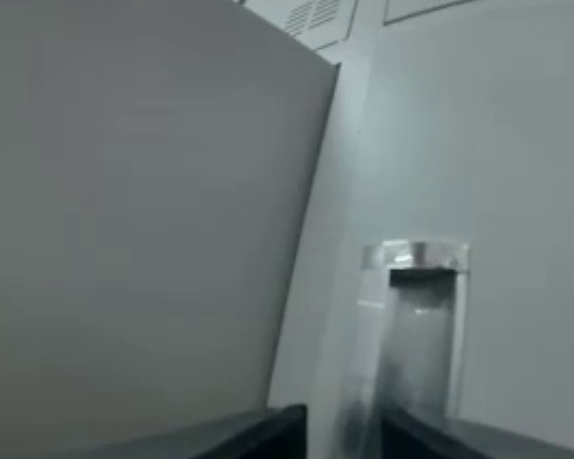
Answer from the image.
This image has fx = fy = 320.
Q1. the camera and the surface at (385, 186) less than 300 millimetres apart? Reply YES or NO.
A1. YES

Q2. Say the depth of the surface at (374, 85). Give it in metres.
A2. 0.183

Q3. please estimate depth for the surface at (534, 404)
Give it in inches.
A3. 3.4

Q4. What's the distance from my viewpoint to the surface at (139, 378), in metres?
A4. 0.125

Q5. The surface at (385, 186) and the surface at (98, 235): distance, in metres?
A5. 0.127

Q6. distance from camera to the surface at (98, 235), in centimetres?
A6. 12.9

